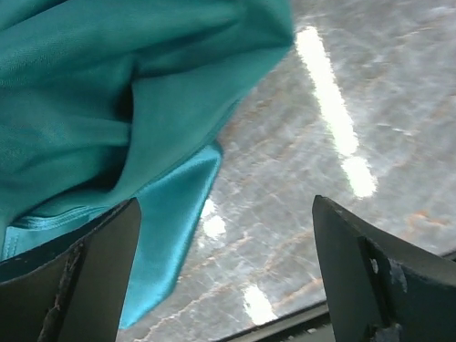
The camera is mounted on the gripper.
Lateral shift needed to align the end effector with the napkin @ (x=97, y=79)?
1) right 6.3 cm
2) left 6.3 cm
2) left 6.3 cm
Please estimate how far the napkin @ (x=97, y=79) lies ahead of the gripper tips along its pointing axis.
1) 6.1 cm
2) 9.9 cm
1) 6.1 cm
